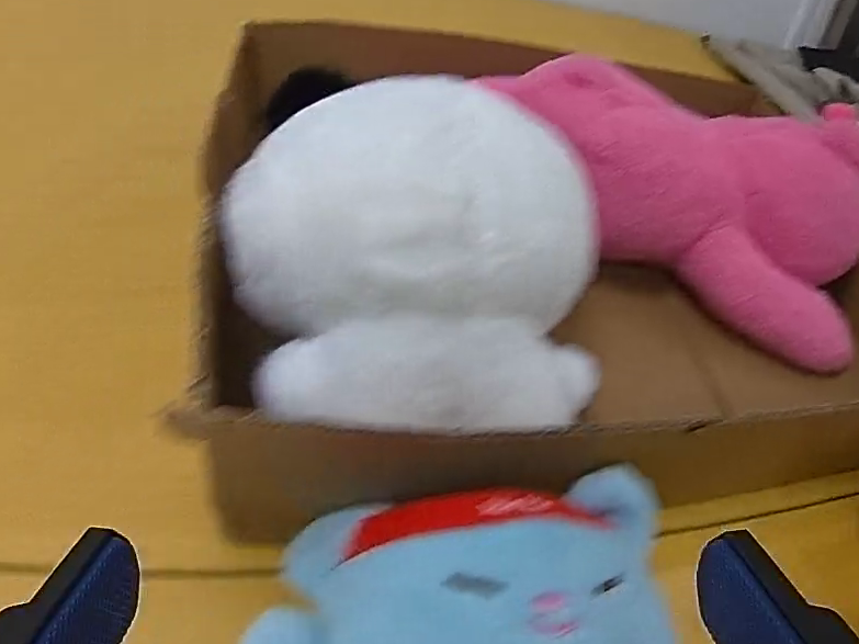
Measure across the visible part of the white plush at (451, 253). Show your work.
Physical size ≈ 15.5 cm
Opposite edges: (226, 253), (596, 253)
Size in pixels = 596 - 226 = 370 px
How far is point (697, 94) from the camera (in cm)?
53.0
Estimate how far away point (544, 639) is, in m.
0.163
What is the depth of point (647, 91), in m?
0.387
